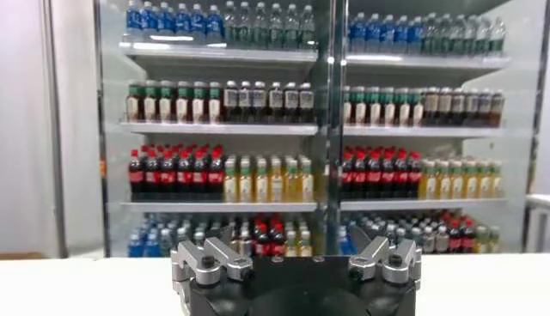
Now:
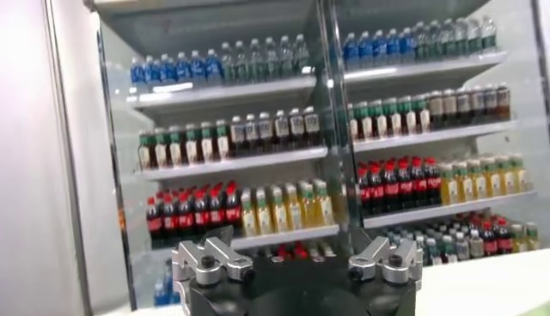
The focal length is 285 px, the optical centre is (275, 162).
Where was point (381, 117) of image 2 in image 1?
[376, 104]
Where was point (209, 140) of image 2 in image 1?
[200, 100]
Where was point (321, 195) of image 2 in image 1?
[304, 172]
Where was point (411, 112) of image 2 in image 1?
[405, 105]
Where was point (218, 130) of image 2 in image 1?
[211, 91]
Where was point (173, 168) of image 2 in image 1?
[160, 123]
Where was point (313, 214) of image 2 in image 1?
[293, 189]
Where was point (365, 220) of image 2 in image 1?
[343, 202]
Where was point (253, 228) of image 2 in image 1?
[233, 195]
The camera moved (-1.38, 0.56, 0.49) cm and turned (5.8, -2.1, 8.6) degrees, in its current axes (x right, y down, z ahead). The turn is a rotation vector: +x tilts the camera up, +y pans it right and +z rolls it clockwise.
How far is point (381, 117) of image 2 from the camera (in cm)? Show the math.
Same point in image 1: (376, 104)
Lens distortion: small
With the camera's turn undone = (376, 104) rotated by (-5.8, 2.1, -8.6) degrees = (378, 118)
Parallax in x = 378 - 381 = -3 px, too small to triangulate
Estimated depth ≈ 136.8 cm
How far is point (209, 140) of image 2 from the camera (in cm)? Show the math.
Same point in image 1: (200, 100)
Lens distortion: small
With the camera's turn undone = (200, 100) rotated by (-5.8, 2.1, -8.6) degrees = (206, 141)
Parallax in x = 206 - 209 = -3 px, too small to triangulate
Estimated depth ≈ 131.0 cm
